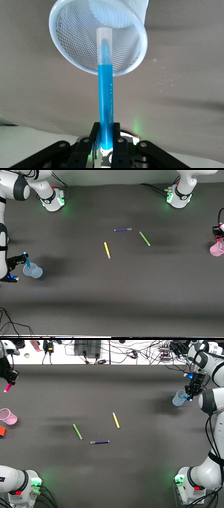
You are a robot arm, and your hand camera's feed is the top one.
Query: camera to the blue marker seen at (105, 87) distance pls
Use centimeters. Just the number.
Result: 13.5
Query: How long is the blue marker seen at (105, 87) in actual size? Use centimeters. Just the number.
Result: 12.9
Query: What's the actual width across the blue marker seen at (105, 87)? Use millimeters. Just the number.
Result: 15
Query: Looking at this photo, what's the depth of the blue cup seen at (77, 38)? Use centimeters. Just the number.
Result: 15.3
